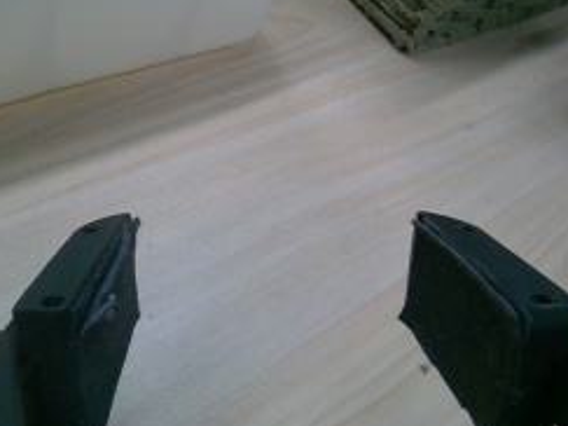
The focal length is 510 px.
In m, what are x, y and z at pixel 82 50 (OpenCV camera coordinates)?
(-0.070, -0.057, 0.170)

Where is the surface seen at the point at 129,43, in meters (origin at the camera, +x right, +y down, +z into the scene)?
(-0.057, -0.063, 0.182)

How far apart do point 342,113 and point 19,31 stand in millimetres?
138

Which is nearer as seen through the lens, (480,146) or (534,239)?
(534,239)

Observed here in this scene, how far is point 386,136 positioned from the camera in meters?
0.236

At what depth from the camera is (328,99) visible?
0.773 ft

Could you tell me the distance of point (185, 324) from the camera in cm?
15.6

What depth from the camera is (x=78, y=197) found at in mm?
164

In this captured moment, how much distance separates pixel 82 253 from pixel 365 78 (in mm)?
202

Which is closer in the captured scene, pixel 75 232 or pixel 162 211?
pixel 75 232

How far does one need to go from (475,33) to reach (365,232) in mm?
172

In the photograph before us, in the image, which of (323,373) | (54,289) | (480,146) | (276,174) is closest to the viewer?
(54,289)

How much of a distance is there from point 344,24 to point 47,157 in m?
0.174

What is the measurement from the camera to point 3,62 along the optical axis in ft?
0.498

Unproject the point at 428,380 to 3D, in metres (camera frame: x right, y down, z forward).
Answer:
(0.048, 0.056, 0.177)

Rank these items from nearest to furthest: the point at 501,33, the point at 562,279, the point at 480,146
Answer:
the point at 562,279
the point at 480,146
the point at 501,33

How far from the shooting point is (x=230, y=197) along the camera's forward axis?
0.187 metres

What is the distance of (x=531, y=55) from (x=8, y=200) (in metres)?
0.304

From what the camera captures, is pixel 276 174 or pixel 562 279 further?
pixel 562 279

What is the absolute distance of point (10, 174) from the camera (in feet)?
0.521

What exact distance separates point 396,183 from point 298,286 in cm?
7.2

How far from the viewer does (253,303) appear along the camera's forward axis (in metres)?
0.168

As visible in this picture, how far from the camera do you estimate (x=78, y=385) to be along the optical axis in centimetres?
6.7
